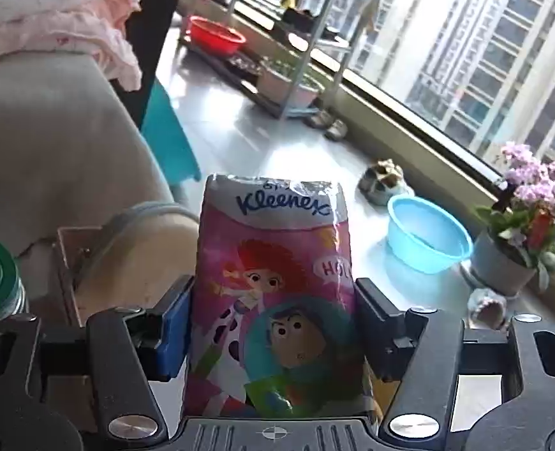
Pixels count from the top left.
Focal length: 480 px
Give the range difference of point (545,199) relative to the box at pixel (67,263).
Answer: About 113.9 cm further away.
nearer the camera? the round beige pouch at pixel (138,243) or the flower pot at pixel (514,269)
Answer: The nearer one is the round beige pouch.
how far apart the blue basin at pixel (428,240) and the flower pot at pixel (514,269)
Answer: About 33.9 cm apart.
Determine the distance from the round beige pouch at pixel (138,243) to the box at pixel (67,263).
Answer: About 4.7 cm, straight-line.
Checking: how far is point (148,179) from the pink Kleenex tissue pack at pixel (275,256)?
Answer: Looks like 24.1 cm.
